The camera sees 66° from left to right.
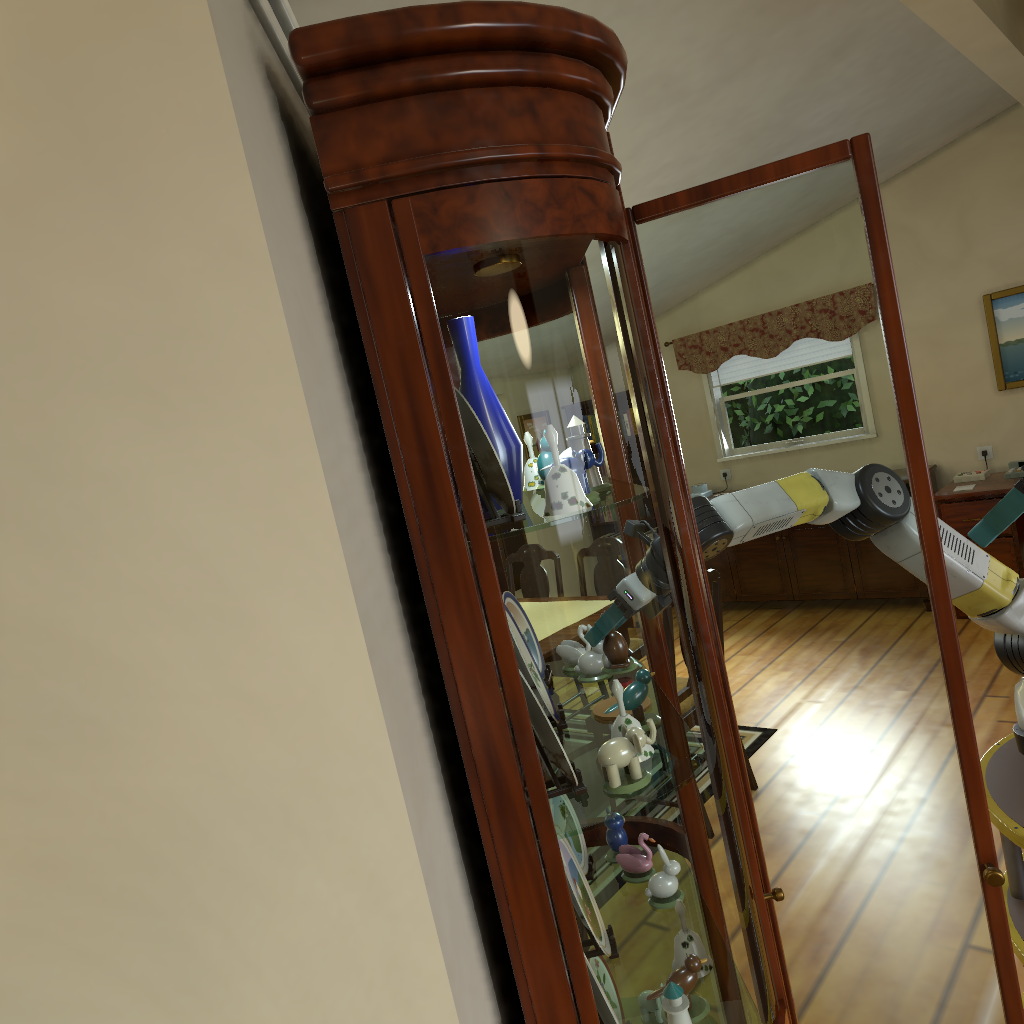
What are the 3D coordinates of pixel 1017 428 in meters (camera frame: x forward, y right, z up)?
(4.784, 3.082, 0.509)

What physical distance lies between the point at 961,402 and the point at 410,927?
210.72 inches

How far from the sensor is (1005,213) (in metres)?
4.591

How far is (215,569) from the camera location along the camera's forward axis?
19.42 inches

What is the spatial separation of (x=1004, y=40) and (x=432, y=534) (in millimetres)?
3205

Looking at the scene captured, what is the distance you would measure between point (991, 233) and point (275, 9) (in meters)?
5.063

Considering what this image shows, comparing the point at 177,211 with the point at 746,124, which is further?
the point at 746,124

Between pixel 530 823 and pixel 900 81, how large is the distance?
392.8cm

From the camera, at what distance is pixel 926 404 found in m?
5.087

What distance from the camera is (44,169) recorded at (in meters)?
0.444

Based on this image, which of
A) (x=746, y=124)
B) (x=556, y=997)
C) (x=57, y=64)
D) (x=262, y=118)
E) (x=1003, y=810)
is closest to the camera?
(x=57, y=64)

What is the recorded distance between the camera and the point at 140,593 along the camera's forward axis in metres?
0.459

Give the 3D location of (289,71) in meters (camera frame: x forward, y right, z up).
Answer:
(0.879, -0.249, 0.493)

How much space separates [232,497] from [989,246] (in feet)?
17.680

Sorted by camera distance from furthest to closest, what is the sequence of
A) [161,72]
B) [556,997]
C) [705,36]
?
1. [705,36]
2. [556,997]
3. [161,72]

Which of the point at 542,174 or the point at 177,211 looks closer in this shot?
the point at 177,211

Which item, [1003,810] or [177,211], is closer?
[177,211]

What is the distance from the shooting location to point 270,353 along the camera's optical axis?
53.6 centimetres

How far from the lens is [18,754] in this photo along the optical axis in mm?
407

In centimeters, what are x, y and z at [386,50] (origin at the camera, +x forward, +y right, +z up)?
(72.6, -11.6, 42.7)

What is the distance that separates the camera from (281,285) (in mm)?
605

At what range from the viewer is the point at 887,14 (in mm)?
2886

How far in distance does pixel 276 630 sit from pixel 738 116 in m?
3.403
